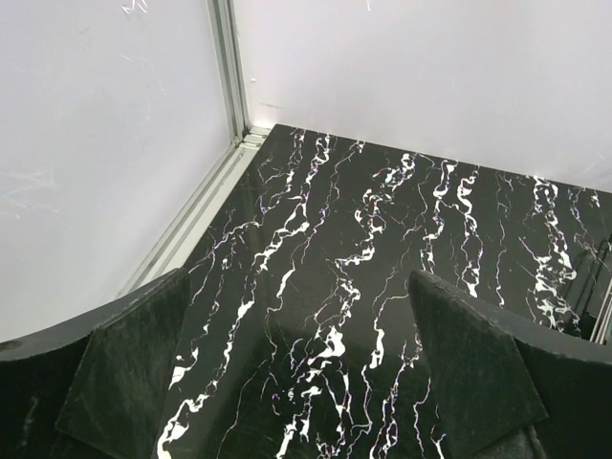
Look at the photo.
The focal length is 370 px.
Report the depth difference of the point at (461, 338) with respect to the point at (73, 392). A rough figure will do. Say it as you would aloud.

thirty millimetres

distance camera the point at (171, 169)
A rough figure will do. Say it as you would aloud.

five hundred ninety-four millimetres

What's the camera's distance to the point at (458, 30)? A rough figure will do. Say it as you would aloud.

five hundred twenty-six millimetres

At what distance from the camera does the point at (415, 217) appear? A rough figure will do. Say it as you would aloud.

five hundred ninety-four millimetres

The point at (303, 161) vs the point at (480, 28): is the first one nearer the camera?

no

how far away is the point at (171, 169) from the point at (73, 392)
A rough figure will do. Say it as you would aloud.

five hundred sixty-four millimetres

